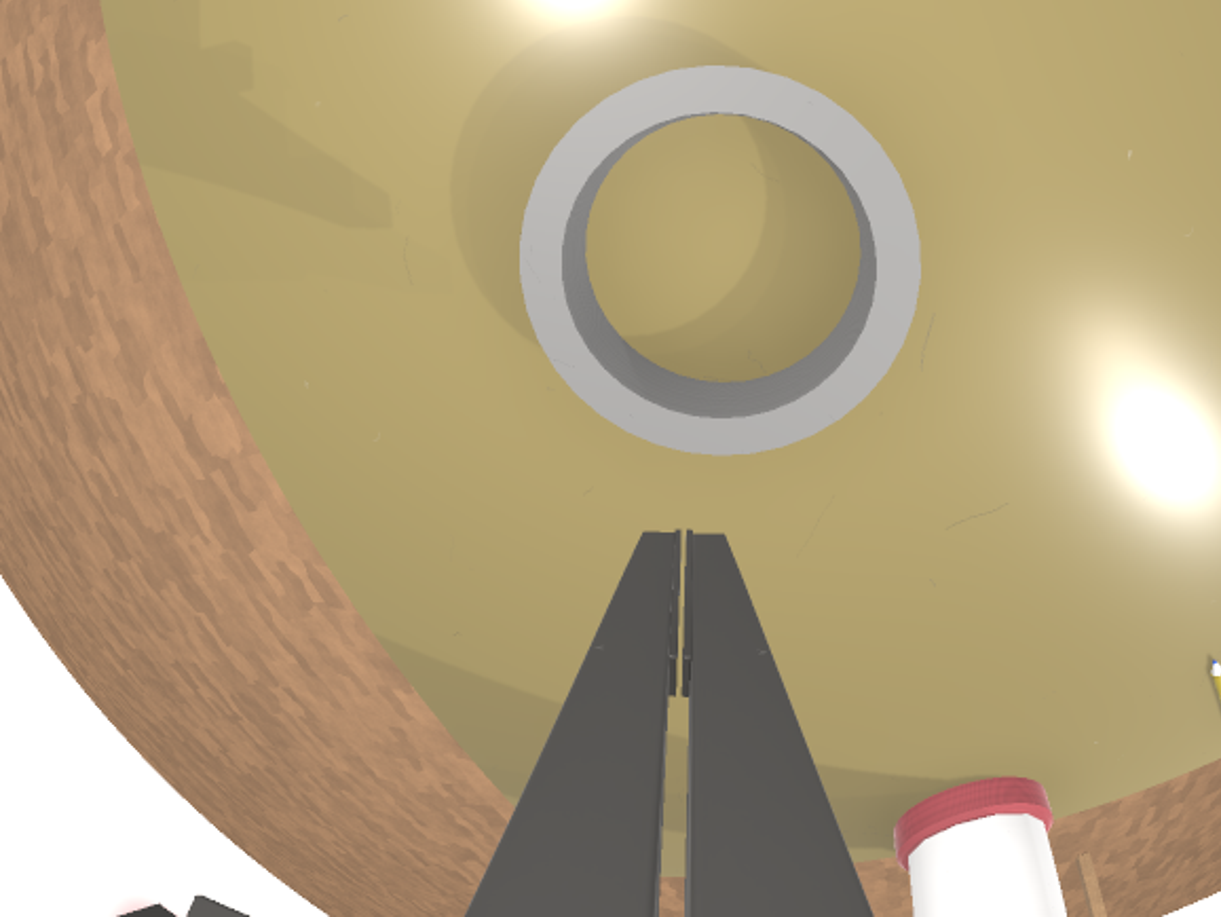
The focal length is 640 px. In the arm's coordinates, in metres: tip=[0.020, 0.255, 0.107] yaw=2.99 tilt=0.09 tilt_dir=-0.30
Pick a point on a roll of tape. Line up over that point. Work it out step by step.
Roll of tape: at (683, 398)
Spot straight below the gripper: (712, 373)
Error right in the picture ≈ -0.007 m
Error up in the picture ≈ -0.001 m
Picture right, in the arm's axes = (cos(yaw), sin(yaw)) = (cos(2.99), sin(2.99)) = (-0.989, 0.151)
Picture up, in the arm's axes = (-sin(yaw), cos(yaw)) = (-0.151, -0.989)
Move = error right · picture right + error up · picture up = -0.007 · (-0.989, 0.151) + (-0.001) · (-0.151, -0.989) = (0.007, 0.000) m
Goal = tip + move = (0.020, 0.255) + (0.007, 0.000) = (0.027, 0.255) m
Distance to move = √(0.007² + 0.000²) = 0.007 m
Lined up already (within 0.02 m)? 0.007 < 0.02, so yes
